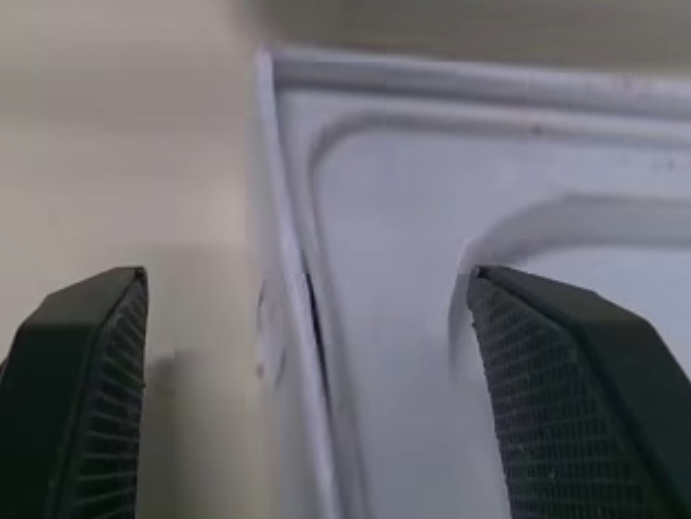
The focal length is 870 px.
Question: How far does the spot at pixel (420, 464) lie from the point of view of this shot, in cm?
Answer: 10.1 centimeters

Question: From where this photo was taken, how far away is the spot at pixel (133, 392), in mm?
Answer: 87 millimeters

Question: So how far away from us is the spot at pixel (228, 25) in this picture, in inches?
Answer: 5.6 inches

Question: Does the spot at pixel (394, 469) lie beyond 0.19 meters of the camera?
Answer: No

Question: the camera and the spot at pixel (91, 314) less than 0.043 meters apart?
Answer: No

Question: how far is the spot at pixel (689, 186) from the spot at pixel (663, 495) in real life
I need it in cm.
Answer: 8.0 centimeters

